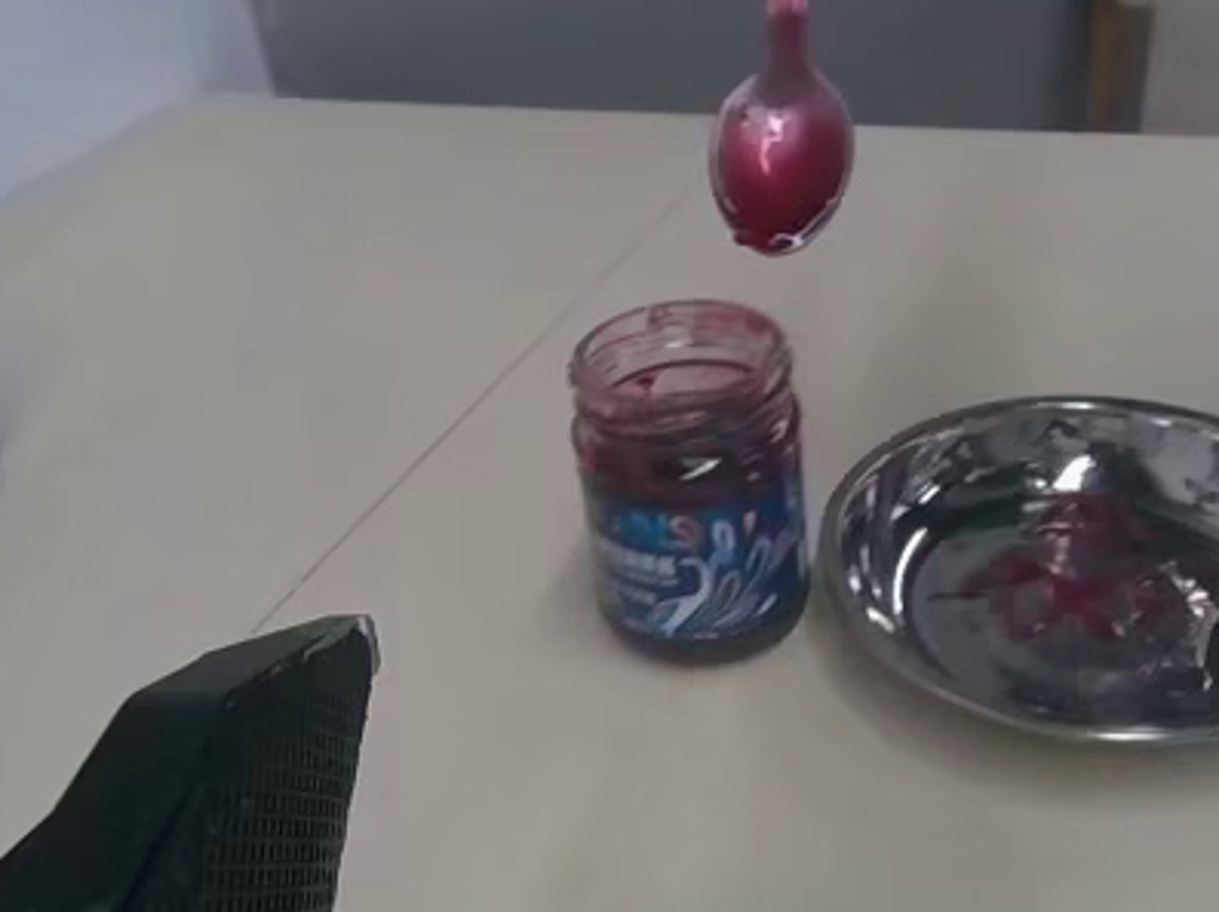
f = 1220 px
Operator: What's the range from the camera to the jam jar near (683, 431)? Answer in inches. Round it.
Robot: Roughly 11 inches from the viewpoint.
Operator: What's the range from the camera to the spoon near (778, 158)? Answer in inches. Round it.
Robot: Roughly 9 inches from the viewpoint.
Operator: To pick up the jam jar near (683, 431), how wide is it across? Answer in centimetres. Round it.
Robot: 5 centimetres, roughly.
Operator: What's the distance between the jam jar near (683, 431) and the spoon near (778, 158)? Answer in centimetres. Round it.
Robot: My estimate is 8 centimetres.
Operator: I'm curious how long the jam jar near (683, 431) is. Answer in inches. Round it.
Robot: It measures roughly 4 inches.
